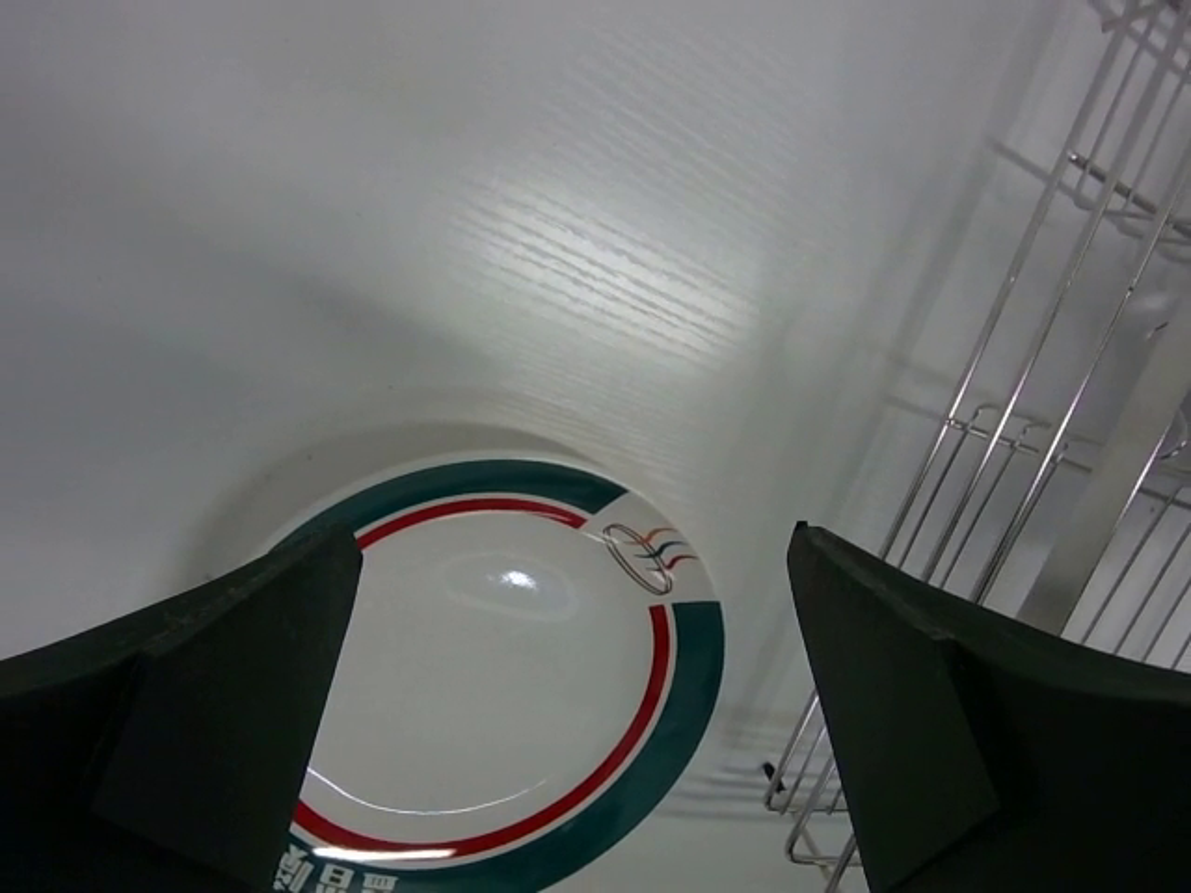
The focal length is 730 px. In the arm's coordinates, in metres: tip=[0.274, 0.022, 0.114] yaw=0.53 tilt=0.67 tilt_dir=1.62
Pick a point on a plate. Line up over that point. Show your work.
Plate: pixel (527, 683)
Spot straight below the gripper: (469, 415)
Error right in the image: about 0.017 m
Error up in the image: about -0.113 m
Image right, in the arm's axes = (cos(yaw), sin(yaw)) = (cos(0.53), sin(0.53)) = (0.863, 0.506)
Image up, in the arm's axes = (-sin(yaw), cos(yaw)) = (-0.506, 0.863)
Move = error right * image right + error up * image up = 0.017 * (0.863, 0.506) + (-0.113) * (-0.506, 0.863) = (0.072, -0.089) m
Target = tip + move = (0.274, 0.022) + (0.072, -0.089) = (0.346, -0.067) m
Length of the move = sqrt(0.072^2 + (-0.089)^2) = 0.114 m
Lined up before the move (within 0.02 m)? 0.114 >= 0.02, so no
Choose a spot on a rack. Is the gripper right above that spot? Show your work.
Rack: pixel (1136, 177)
Spot straight below the gripper: (469, 415)
Error right in the image: about 0.293 m
Error up in the image: about 0.080 m
Image right, in the arm's axes = (cos(yaw), sin(yaw)) = (cos(0.53), sin(0.53)) = (0.863, 0.506)
Image up, in the arm's axes = (-sin(yaw), cos(yaw)) = (-0.506, 0.863)
Move = error right * image right + error up * image up = 0.293 * (0.863, 0.506) + 0.080 * (-0.506, 0.863) = (0.212, 0.217) m
Target = tip + move = (0.274, 0.022) + (0.212, 0.217) = (0.486, 0.239) m
Length of the move = sqrt(0.212^2 + 0.217^2) = 0.303 m
Lined up (within 0.02 m)? 0.303 >= 0.02, so no
